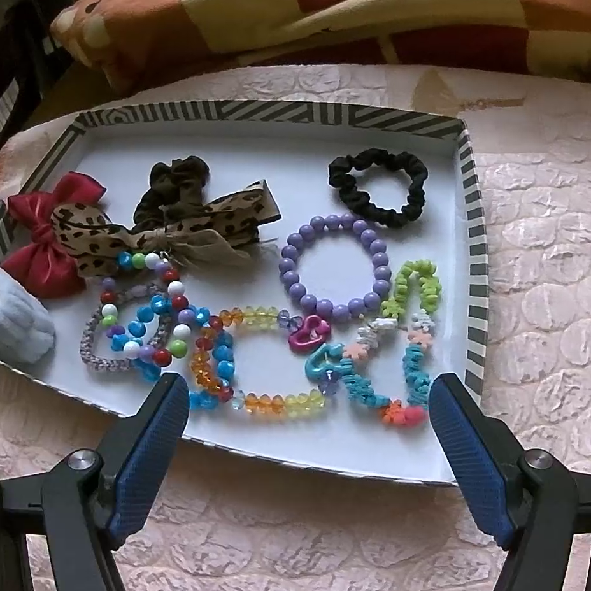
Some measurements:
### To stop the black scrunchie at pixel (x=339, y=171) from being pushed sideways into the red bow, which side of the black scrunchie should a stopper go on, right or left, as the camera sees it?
left

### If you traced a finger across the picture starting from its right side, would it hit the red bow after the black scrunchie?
yes

